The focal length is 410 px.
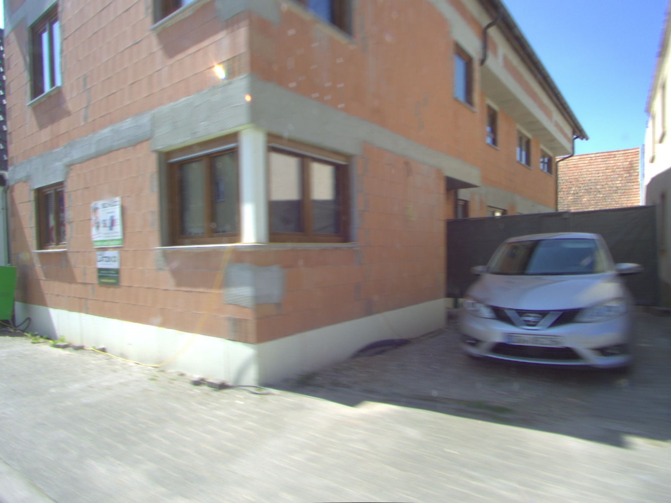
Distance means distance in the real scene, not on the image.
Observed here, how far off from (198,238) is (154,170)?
114 cm

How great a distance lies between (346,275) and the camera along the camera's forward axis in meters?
5.67

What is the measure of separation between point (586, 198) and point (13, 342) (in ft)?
121

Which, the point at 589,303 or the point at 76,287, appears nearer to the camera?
the point at 589,303

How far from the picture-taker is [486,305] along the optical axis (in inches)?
175

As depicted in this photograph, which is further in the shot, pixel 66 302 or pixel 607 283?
pixel 66 302

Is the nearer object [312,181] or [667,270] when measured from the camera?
[312,181]

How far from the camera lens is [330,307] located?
5430 mm

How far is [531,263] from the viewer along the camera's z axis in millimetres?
6966

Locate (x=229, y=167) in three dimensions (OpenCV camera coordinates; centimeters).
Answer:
(-126, -97, 507)

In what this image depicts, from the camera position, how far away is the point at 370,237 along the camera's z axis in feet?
20.1

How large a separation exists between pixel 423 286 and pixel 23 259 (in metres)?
8.30

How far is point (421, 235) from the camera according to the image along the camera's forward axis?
7.30 metres

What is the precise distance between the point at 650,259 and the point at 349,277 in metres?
5.98

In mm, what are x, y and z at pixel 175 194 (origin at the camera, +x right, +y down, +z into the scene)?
(-2123, -736, 5686)

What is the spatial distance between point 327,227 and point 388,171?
540cm

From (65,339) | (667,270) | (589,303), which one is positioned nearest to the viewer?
(589,303)

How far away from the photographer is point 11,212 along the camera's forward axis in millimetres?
9986

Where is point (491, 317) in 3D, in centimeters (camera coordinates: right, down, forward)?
(172, 69, 441)

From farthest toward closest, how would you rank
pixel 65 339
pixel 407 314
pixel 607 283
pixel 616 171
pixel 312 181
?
pixel 616 171 > pixel 65 339 > pixel 407 314 > pixel 312 181 > pixel 607 283

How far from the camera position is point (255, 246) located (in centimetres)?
459

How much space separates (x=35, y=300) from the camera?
28.4ft

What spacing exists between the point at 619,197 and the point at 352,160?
3378 centimetres
